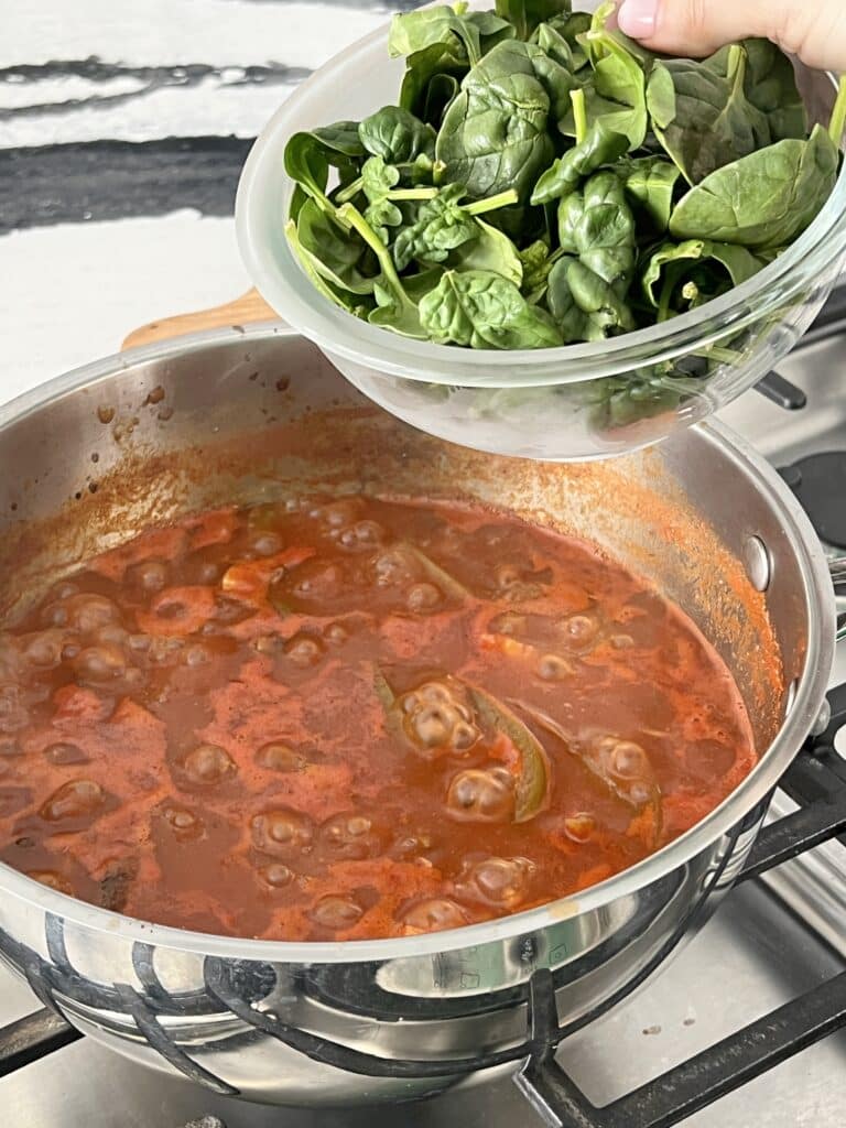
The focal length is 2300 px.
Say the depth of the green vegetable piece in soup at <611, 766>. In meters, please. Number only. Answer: 0.740
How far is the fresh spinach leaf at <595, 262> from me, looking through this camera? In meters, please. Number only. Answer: 0.615
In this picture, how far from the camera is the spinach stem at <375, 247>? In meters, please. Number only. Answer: 0.637
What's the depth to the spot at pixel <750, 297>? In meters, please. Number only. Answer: 0.621
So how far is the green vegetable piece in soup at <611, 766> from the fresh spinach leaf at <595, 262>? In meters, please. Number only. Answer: 0.193
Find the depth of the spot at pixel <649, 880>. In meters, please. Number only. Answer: 0.583
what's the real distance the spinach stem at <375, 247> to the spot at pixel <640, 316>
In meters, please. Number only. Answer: 0.076
